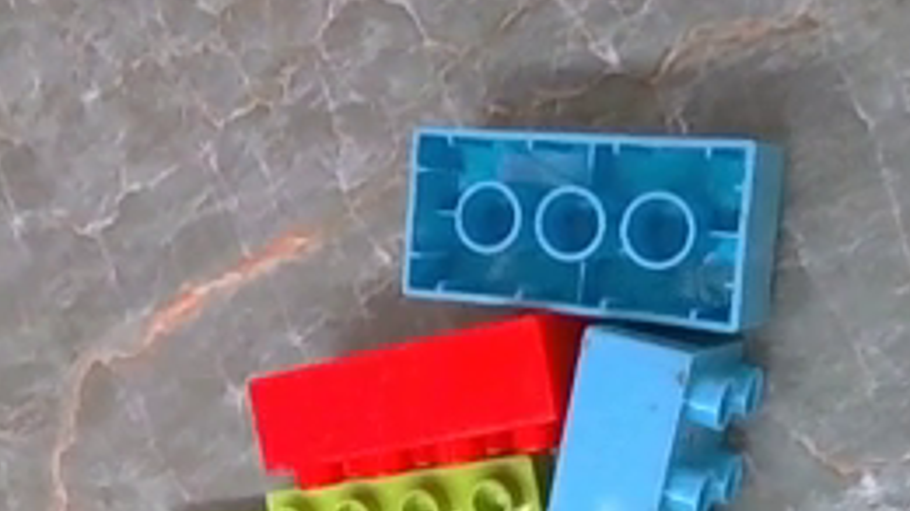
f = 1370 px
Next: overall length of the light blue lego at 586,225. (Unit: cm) 6.6 cm
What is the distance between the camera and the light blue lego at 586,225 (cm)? 24.5 cm
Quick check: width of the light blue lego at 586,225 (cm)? 3.1 cm
